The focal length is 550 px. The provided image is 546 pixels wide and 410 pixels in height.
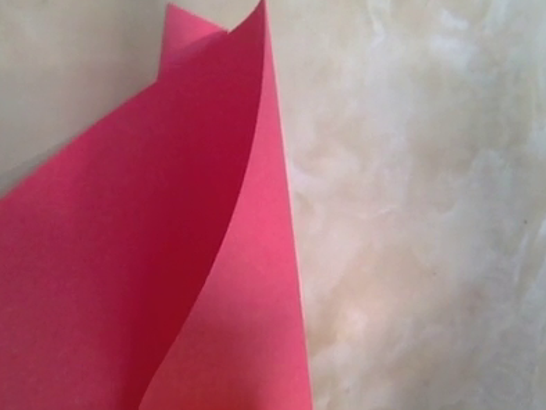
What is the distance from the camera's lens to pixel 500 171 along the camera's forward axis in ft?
0.55

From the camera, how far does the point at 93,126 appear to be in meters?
0.08

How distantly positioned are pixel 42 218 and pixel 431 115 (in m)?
0.10

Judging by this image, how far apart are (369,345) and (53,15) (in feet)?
0.30

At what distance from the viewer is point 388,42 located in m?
0.13

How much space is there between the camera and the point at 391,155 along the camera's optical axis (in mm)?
128

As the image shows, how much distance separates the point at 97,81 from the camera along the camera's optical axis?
0.253 ft

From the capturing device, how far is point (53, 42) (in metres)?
0.07

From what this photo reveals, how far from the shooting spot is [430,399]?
144 millimetres

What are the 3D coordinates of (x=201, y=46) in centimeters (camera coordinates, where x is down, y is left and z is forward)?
(-2.5, 1.2, 8.9)

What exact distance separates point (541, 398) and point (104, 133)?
0.618 ft

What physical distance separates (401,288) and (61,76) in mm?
92

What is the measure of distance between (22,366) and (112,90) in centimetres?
4.0

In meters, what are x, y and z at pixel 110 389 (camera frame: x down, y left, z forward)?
(0.027, 0.024, 0.078)

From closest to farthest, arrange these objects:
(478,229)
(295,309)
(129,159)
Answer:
1. (129,159)
2. (295,309)
3. (478,229)

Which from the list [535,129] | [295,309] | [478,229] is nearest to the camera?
[295,309]

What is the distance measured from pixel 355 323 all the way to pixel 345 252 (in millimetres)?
17

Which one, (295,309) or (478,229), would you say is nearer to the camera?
(295,309)

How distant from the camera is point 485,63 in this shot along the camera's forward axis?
158 millimetres

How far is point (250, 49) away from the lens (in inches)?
3.74

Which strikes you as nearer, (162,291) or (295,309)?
(162,291)

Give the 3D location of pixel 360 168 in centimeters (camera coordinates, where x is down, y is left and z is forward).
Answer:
(-0.8, -1.9, 12.0)

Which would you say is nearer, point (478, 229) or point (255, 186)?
point (255, 186)
